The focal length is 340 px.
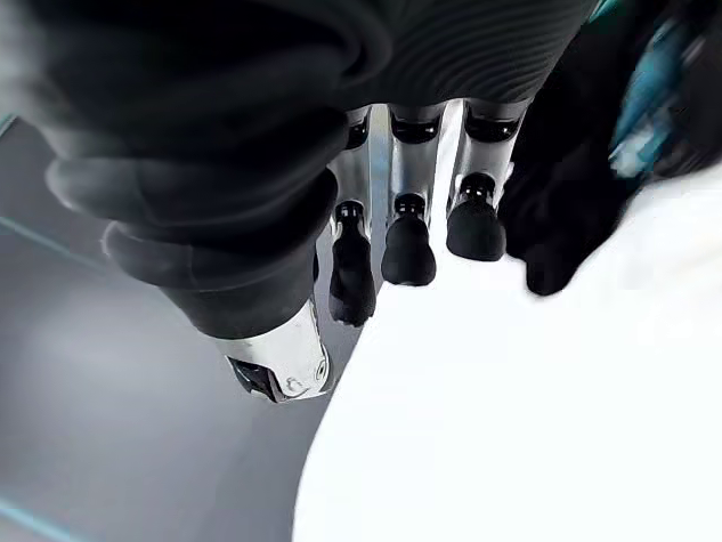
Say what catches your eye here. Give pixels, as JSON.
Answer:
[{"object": "black cloth", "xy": [567, 169]}]

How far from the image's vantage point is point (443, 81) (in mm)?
75

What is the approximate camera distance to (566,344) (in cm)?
16.0

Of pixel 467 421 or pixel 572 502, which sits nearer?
pixel 572 502

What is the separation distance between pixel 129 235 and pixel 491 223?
4.35 inches

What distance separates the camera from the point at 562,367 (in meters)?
0.155

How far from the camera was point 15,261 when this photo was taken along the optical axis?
89.3 cm

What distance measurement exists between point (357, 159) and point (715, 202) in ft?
0.597

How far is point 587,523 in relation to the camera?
0.381 ft

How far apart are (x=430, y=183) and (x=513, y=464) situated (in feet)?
0.420

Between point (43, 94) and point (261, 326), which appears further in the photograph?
point (261, 326)

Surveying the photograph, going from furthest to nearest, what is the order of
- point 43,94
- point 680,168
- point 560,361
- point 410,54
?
point 680,168, point 560,361, point 410,54, point 43,94

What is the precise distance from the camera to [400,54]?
6.7cm

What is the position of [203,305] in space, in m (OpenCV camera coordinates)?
(-0.037, 0.008, 0.080)

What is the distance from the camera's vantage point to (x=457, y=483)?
0.553ft

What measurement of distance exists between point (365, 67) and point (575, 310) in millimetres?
155

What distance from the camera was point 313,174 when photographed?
0.202ft

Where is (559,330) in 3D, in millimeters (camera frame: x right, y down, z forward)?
(95, 29, 167)
